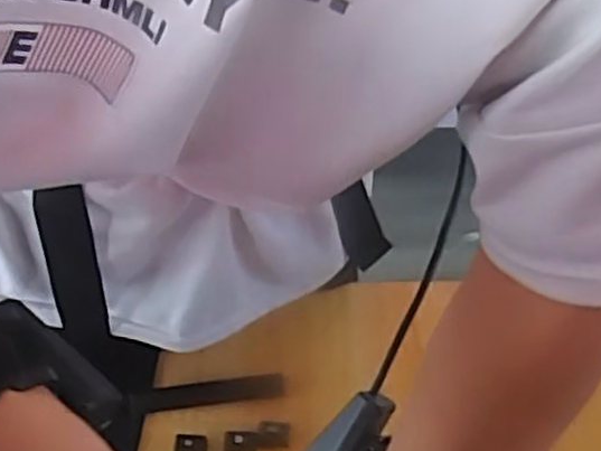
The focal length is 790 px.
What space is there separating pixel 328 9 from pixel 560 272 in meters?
0.146

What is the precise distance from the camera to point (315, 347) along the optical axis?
2.071 feet

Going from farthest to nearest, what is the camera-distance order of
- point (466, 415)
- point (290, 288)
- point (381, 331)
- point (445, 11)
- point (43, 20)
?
point (381, 331), point (290, 288), point (466, 415), point (43, 20), point (445, 11)

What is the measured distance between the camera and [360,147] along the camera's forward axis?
0.327 metres

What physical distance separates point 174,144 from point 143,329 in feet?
0.859

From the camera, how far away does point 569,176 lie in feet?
1.030

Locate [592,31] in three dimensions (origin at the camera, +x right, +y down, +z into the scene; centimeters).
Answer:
(9.3, -6.2, 25.6)

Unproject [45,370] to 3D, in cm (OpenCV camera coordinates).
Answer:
(-10.0, 5.7, 30.8)

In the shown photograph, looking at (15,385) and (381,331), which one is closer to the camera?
(15,385)

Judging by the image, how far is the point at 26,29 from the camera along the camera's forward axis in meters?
0.303

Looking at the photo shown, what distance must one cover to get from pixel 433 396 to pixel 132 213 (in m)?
0.192

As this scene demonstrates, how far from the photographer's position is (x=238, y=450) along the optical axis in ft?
1.876

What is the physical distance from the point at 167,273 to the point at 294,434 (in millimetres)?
155

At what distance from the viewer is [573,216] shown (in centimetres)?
32.2

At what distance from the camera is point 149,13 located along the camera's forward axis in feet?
0.980

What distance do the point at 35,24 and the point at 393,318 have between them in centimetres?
42.8

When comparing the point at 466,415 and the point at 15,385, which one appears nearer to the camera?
the point at 15,385

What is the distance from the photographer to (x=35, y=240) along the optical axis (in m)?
0.514

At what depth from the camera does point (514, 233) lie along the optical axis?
0.338 meters

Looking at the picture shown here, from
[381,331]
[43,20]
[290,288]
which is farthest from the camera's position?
[381,331]

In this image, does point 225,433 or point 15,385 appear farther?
point 225,433

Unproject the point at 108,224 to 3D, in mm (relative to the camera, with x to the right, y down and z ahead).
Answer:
(-112, -1, 456)
